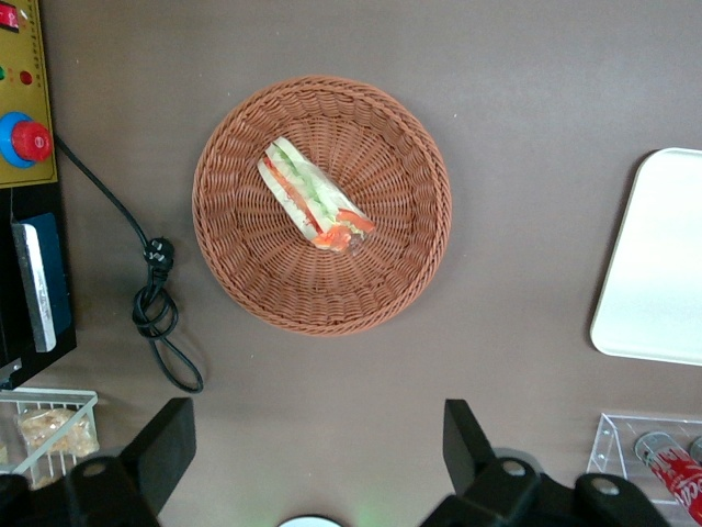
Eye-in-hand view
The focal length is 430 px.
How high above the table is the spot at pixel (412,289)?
approx. 5.8 centimeters
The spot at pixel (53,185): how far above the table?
approx. 2.0 centimeters
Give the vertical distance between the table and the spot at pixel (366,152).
approx. 1.8 centimeters
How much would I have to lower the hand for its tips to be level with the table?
approx. 38.9 centimeters
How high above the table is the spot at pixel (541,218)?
approx. 0.0 centimeters
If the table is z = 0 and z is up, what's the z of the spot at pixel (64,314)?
approx. 3.4 centimeters
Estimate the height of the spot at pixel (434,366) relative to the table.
approx. 0.0 centimeters
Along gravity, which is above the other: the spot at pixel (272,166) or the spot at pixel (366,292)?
the spot at pixel (272,166)
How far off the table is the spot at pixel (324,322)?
approx. 5.0 centimeters
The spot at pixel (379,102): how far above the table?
approx. 5.8 centimeters
